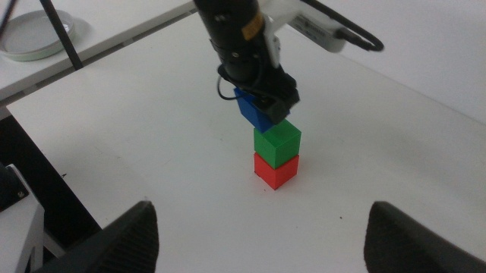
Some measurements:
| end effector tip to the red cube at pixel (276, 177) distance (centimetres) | 40.9 |
